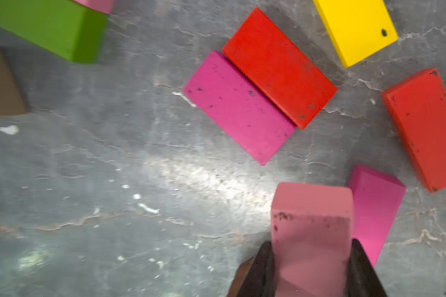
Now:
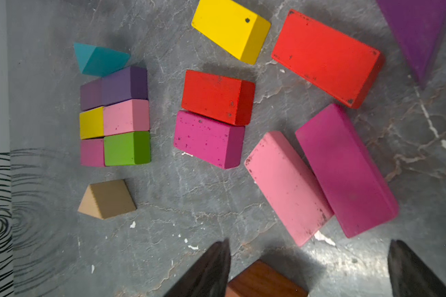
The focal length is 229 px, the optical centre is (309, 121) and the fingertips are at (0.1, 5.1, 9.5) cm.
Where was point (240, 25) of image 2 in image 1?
[372, 30]
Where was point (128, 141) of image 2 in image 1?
[69, 18]
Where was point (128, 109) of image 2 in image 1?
out of view
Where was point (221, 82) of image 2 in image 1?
[309, 71]
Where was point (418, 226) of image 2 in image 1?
[409, 277]
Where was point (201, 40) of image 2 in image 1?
out of view
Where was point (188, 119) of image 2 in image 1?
[231, 76]
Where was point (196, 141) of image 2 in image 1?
[232, 112]
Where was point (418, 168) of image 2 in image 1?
[432, 244]
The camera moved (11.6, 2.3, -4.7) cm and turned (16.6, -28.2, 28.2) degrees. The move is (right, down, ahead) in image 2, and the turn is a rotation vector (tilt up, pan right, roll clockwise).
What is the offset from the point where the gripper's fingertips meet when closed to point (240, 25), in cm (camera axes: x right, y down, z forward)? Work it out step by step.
In image 1: (372, 30)
Lens distortion: small
Without the rotation = (372, 30) rotated by (-16.6, 28.2, -28.2) degrees = (457, 36)
Disparity in x = 457 - 240 = 217 px
Pixels from centre = 457 - 309 = 148 px
Depth = (focal length * move right - pixels from centre * move ahead) / disparity = (229 * 11.6 - 148 * (-4.7)) / 217 = (2656.4 - (-695.6)) / 217 = 3352 / 217 = 15.4 cm
Right of the camera ~ -4.6 cm
Down from the camera ~ -6.0 cm
From the fingertips = (right, down, depth) - fingertips = (-4.6, -6.0, 15.4) - (0.1, 5.1, 9.5) = (-4.7, -11.1, 5.9) cm
Would the fingertips close on that exact spot? no
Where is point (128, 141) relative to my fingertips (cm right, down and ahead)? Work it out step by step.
In image 1: (69, 18)
Lens distortion: small
Without the rotation = (69, 18) rotated by (-16.6, 28.2, -28.2) degrees = (234, 171)
Disparity in x = 234 - 128 = 106 px
Pixels from centre = 234 - 309 = -75 px
Depth = (focal length * move right - pixels from centre * move ahead) / disparity = (229 * 11.6 - (-75) * (-4.7)) / 106 = (2656.4 - 352.5) / 106 = 2303.9 / 106 = 21.7 cm
Right of the camera = (x - centre x) * depth / focal length = (128 - 309) * 21.7 / 229 = -17.2 cm
Down from the camera = (y - centre y) * depth / focal length = (141 - 121) * 21.7 / 229 = 1.9 cm
From the fingertips = (right, down, depth) - fingertips = (-17.2, 1.9, 21.7) - (0.1, 5.1, 9.5) = (-17.3, -3.2, 12.2) cm
Would the fingertips close on that exact spot? no
